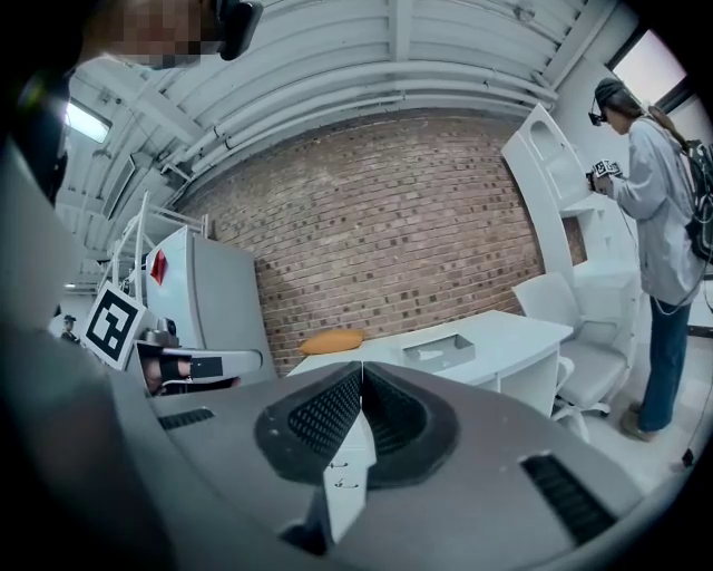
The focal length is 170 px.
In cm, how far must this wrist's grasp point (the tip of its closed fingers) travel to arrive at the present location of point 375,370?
2.3

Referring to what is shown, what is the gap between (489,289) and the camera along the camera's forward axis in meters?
0.967

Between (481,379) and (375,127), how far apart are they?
68.71 inches

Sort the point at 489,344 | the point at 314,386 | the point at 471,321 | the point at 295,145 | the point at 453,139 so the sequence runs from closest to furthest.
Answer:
the point at 314,386, the point at 489,344, the point at 471,321, the point at 453,139, the point at 295,145

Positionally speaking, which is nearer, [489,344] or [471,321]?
[489,344]

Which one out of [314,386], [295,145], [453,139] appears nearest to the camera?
[314,386]

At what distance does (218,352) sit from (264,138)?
1.969 m

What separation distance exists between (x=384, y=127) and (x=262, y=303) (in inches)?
68.08

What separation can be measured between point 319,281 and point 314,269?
9.0 centimetres

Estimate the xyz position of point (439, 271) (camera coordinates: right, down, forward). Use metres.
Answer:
(0.505, -0.061, 1.016)

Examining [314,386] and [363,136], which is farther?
[363,136]

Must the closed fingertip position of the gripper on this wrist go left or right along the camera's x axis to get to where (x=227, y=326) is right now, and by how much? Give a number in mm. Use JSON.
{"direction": "left", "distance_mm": 717}

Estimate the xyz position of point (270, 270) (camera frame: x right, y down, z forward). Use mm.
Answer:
(-672, -79, 1156)

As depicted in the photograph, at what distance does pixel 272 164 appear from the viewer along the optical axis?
120.6 cm

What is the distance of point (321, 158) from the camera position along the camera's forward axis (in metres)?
1.148

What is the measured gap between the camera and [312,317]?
110.3 centimetres

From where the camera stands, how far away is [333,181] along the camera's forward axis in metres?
1.125

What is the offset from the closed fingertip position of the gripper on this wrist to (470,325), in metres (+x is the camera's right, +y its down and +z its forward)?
(0.621, 0.193, 0.718)

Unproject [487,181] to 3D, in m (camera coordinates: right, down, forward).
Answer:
(0.967, -0.763, 0.988)

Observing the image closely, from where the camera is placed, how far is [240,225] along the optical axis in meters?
1.213

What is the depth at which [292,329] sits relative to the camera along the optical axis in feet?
3.665

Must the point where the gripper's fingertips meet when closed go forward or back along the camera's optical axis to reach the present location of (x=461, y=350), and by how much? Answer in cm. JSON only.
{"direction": "forward", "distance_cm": 38.2}

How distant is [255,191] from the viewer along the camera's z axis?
3.971ft

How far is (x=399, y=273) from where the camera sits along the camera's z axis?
1.046 meters

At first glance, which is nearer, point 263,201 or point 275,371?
point 275,371

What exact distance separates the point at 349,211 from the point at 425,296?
2.483 feet

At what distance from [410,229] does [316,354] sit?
38.64 inches
